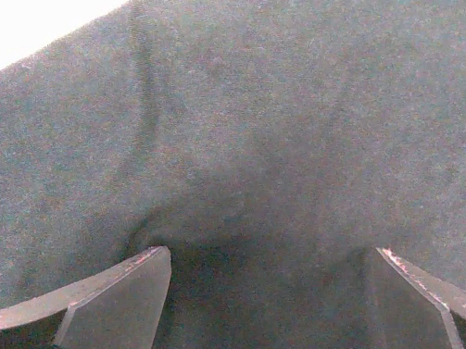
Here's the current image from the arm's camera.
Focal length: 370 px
> How far away from the fingertips is the black cloth seen at 266,132? Roughly is fine. Tell me briefly.
The black cloth seen at 266,132 is 2 inches away.
